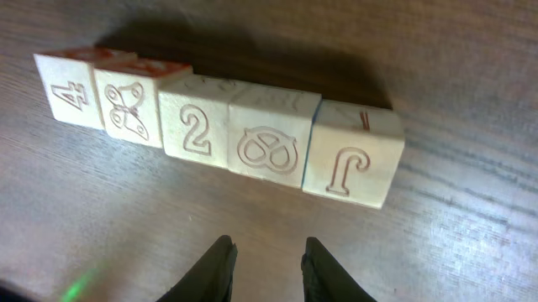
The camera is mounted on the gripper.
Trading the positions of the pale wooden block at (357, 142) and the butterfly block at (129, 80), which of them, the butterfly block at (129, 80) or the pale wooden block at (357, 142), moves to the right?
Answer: The butterfly block
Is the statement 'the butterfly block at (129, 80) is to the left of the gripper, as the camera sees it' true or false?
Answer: True
